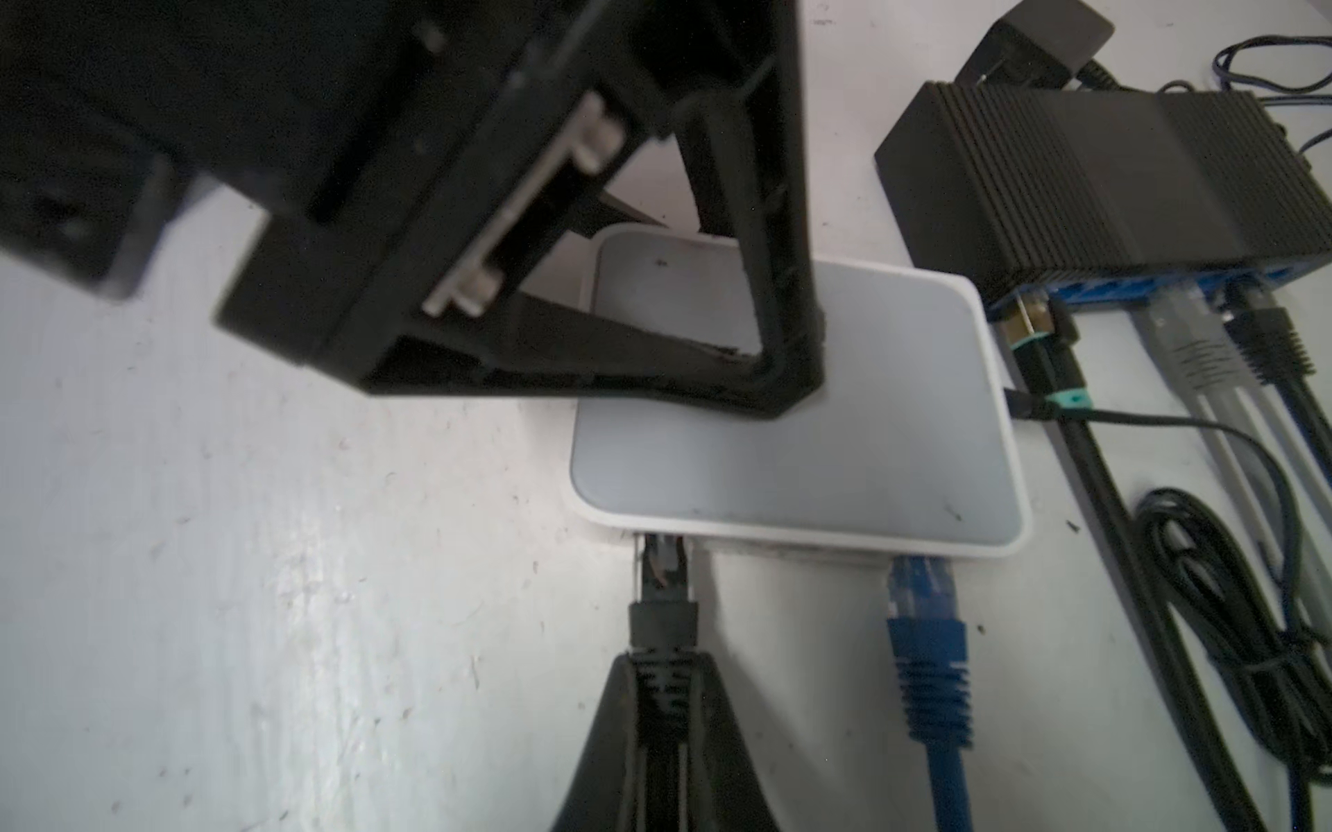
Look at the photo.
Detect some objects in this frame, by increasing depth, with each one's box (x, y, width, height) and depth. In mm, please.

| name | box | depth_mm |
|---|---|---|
| blue ethernet cable | [887, 556, 86, 276] | 97 |
| black power adapter | [955, 0, 159, 89] | 173 |

